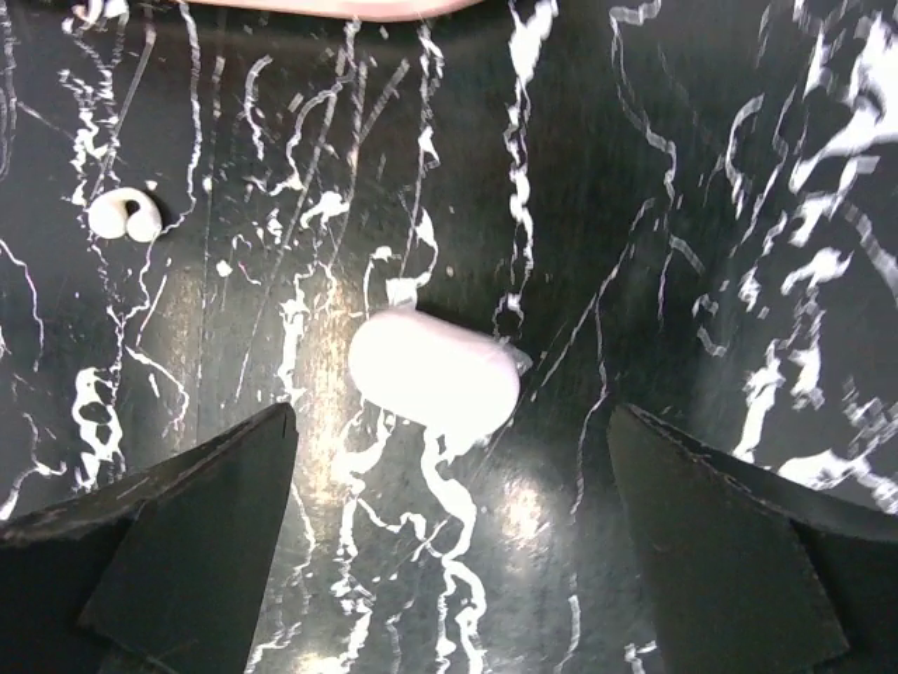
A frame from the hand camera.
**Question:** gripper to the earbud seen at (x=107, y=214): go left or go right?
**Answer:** Should be left.

